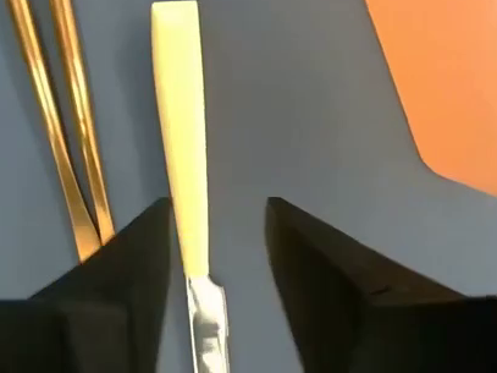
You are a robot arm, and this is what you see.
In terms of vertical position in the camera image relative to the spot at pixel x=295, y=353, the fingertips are further up.
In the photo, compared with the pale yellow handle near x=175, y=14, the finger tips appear lower.
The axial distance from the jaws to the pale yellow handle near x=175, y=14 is 6 centimetres.
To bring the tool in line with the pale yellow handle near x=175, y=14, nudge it left.
